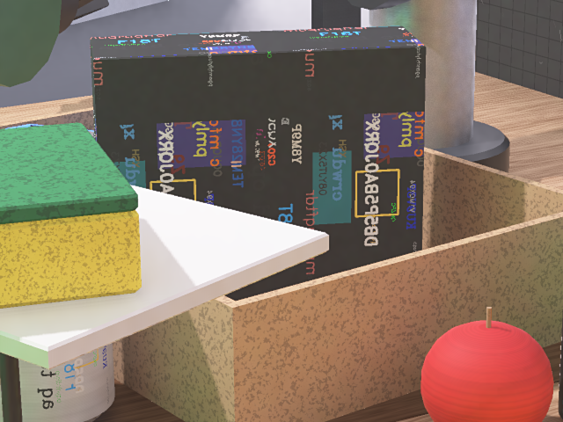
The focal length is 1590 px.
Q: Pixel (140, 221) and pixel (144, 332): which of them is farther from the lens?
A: pixel (144, 332)
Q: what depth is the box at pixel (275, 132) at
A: around 0.911 m
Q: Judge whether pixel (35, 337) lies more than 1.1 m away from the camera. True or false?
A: false
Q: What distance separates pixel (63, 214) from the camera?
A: around 0.538 m
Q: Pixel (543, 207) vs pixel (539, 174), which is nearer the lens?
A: pixel (543, 207)
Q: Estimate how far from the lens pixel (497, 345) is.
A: around 0.754 m
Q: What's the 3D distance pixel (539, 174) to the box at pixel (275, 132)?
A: around 0.371 m
